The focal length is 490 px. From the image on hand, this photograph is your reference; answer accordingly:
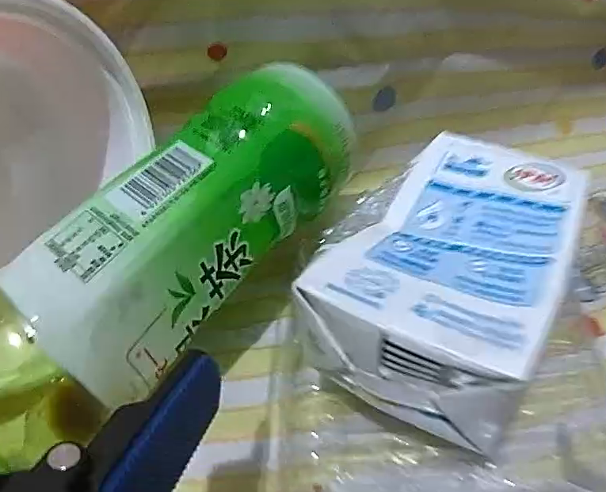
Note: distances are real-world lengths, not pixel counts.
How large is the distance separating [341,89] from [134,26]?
0.104 metres

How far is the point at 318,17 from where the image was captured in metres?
0.201

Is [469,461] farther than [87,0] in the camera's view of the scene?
No

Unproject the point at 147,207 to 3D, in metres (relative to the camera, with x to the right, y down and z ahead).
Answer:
(-0.050, -0.011, 0.150)

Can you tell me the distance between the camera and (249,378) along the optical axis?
0.177 meters

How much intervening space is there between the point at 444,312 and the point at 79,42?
166mm

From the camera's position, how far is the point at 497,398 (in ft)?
0.375

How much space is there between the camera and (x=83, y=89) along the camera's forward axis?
184 mm

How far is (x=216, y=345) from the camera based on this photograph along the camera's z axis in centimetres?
18.8

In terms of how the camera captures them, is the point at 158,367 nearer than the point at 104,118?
Yes

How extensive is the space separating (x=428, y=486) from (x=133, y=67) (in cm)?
20.5

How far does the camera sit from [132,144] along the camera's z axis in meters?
0.195

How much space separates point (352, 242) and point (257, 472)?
82mm

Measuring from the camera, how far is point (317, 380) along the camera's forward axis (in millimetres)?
175

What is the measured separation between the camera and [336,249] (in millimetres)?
149

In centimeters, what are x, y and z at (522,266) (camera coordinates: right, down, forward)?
(6.3, 0.7, 13.2)

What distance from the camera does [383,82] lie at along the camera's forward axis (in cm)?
23.3

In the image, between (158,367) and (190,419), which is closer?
(190,419)

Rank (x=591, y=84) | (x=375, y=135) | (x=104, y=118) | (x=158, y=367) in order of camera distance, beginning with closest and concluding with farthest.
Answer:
1. (x=158, y=367)
2. (x=104, y=118)
3. (x=375, y=135)
4. (x=591, y=84)

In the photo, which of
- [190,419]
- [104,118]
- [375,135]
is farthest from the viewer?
[375,135]

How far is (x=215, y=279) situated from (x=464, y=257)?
80 mm

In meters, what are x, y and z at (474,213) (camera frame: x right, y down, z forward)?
(0.056, -0.011, 0.153)
